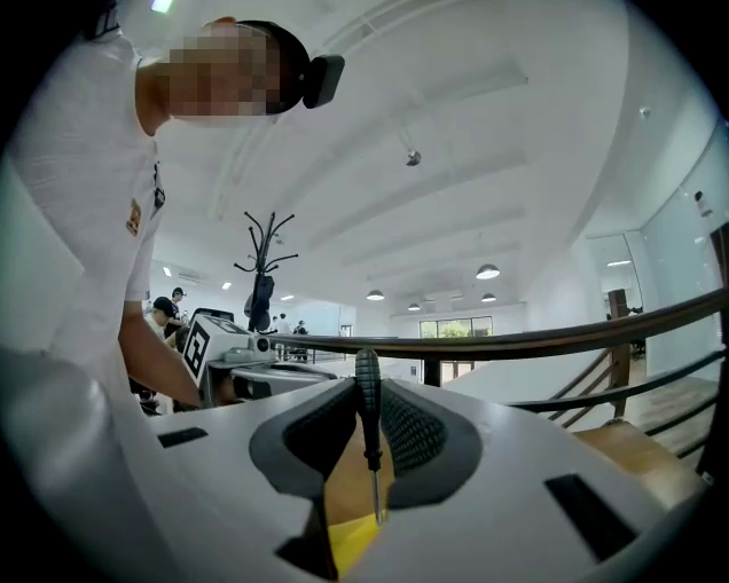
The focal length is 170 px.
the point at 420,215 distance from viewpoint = 3980 millimeters.
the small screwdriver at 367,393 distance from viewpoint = 104 millimeters.
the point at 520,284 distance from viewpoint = 5178 millimeters.
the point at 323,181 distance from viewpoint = 3198 millimeters.
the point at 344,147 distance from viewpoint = 2501 millimeters.
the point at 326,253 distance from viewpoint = 5751 millimeters.
